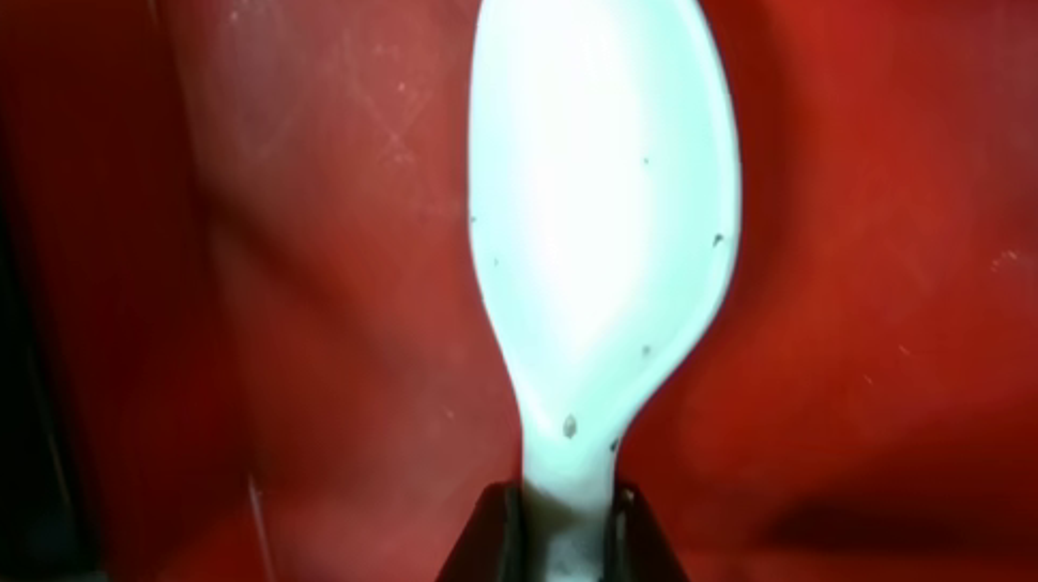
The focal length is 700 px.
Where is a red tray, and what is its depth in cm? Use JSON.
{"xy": [957, 210], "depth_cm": 8.0}
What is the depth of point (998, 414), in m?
0.086
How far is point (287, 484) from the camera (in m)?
0.107
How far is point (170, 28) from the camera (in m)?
0.089
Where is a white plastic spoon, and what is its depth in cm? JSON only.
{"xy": [604, 167], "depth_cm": 8.2}
